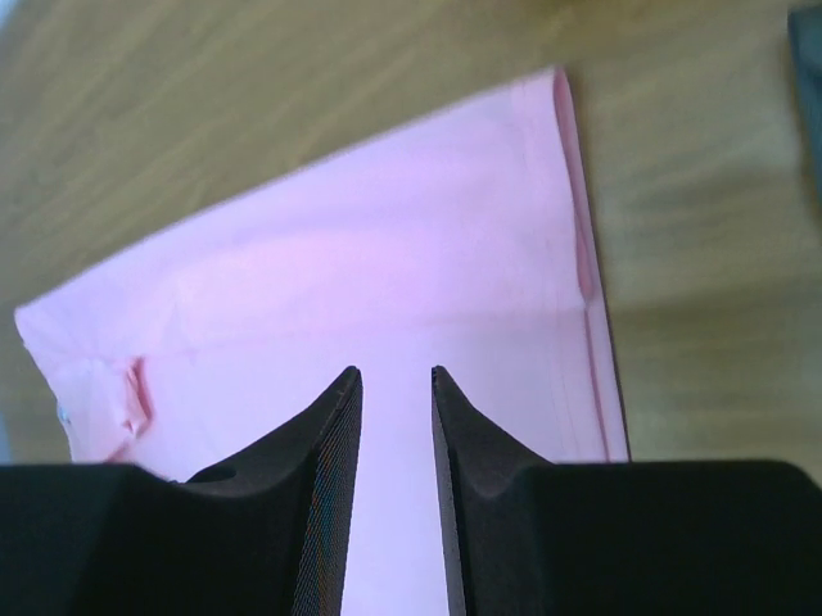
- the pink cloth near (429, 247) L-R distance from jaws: right 0.014 metres
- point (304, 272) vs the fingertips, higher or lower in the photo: higher
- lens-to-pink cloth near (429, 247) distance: 0.233 metres
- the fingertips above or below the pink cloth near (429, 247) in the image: below
